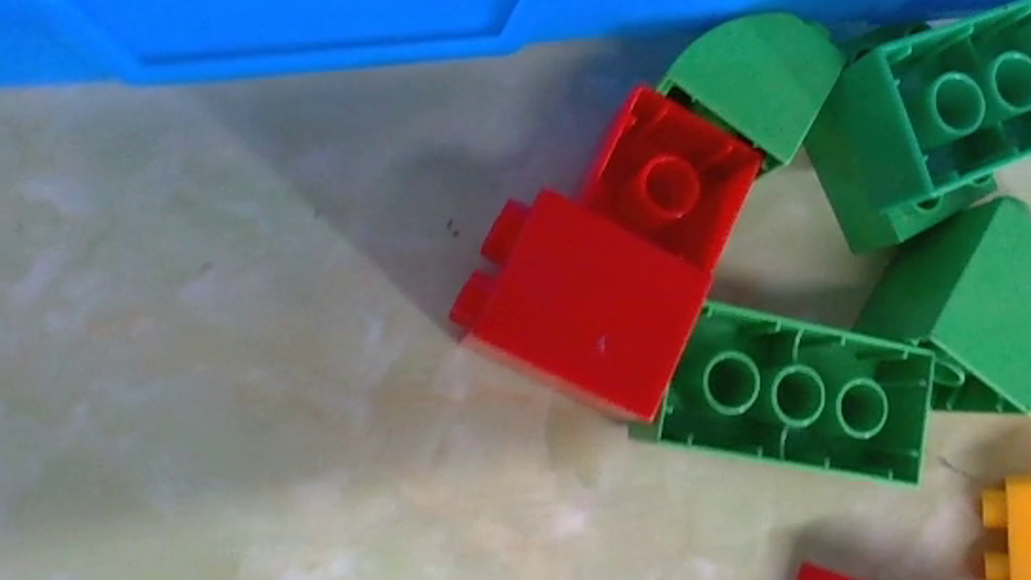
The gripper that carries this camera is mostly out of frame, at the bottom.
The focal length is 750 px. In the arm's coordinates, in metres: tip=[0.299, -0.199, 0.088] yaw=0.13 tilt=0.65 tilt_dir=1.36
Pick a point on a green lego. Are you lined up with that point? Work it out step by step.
Green lego: at (766, 387)
Spot straight below the gripper: (498, 508)
Error right in the image ≈ 0.055 m
Error up in the image ≈ 0.027 m
Image right, in the arm's axes = (cos(yaw), sin(yaw)) = (cos(0.13), sin(0.13)) = (0.992, 0.130)
Image up, in the arm's axes = (-sin(yaw), cos(yaw)) = (-0.130, 0.992)
Move = error right × image right + error up × image up = 0.055 × (0.992, 0.130) + 0.027 × (-0.130, 0.992) = (0.051, 0.034) m
Target = tip + move = (0.299, -0.199) + (0.051, 0.034) = (0.350, -0.165) m
Length of the move = √(0.051² + 0.034²) = 0.061 m
Lined up (within 0.02 m)? 0.061 ≥ 0.02, so no
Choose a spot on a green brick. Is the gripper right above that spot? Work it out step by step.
Green brick: at (942, 107)
Spot straight below the gripper: (498, 508)
Error right in the image ≈ 0.087 m
Error up in the image ≈ 0.086 m
Image right, in the arm's axes = (cos(yaw), sin(yaw)) = (cos(0.13), sin(0.13)) = (0.992, 0.130)
Image up, in the arm's axes = (-sin(yaw), cos(yaw)) = (-0.130, 0.992)
Move = error right × image right + error up × image up = 0.087 × (0.992, 0.130) + 0.086 × (-0.130, 0.992) = (0.075, 0.097) m
Target = tip + move = (0.299, -0.199) + (0.075, 0.097) = (0.374, -0.102) m
Length of the move = √(0.075² + 0.097²) = 0.123 m
Lined up (within 0.02 m)? 0.123 ≥ 0.02, so no
